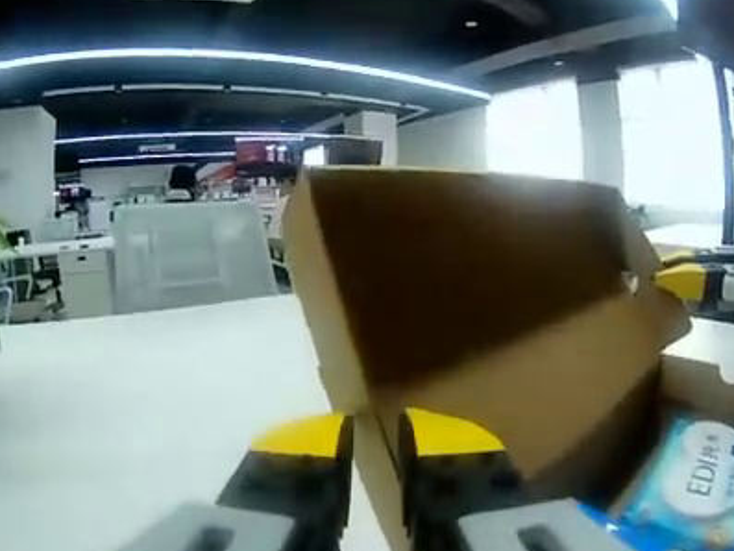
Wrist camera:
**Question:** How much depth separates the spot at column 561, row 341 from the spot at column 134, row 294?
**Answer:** 0.671 m.

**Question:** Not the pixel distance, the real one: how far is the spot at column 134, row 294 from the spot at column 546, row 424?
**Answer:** 0.983 m.

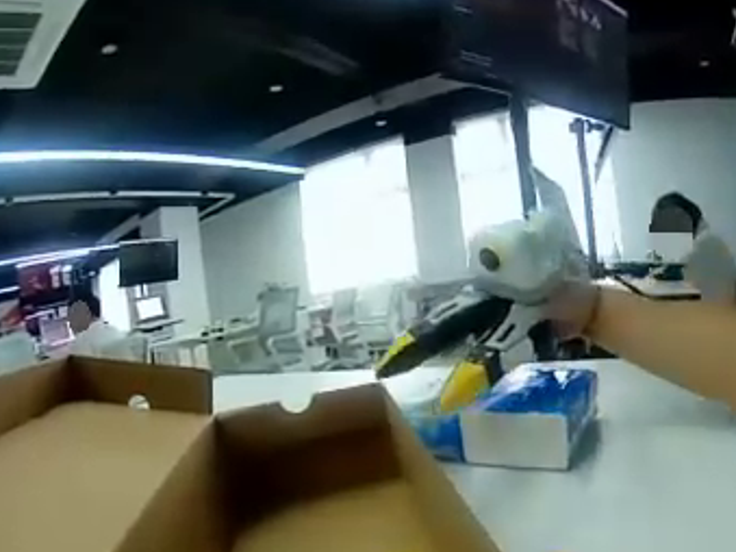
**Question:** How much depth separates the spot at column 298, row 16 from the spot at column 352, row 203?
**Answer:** 2.567 m.

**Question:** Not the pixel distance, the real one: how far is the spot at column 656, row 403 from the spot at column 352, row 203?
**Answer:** 5.033 m.

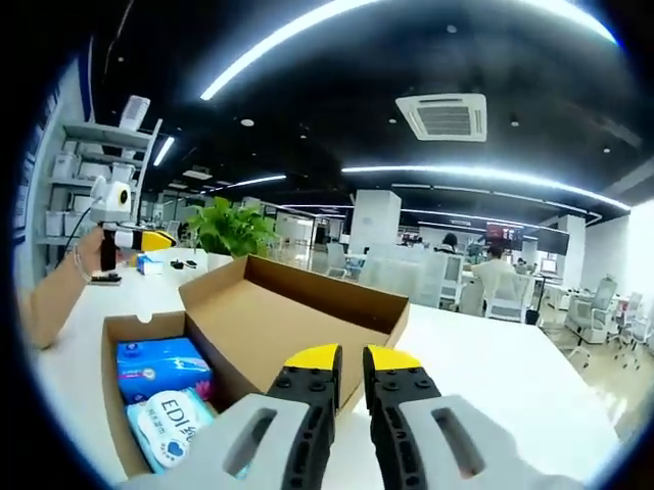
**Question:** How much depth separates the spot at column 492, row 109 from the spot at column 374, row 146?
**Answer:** 1.610 m.

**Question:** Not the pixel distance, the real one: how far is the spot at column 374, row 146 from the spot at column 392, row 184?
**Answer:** 1.862 m.

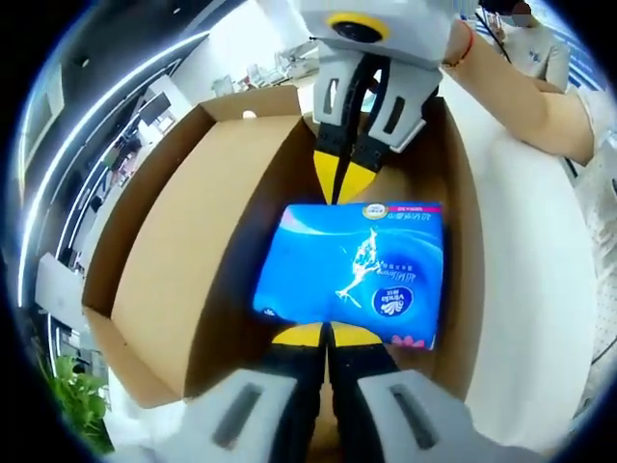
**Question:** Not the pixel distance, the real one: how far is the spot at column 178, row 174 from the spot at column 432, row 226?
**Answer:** 0.252 m.

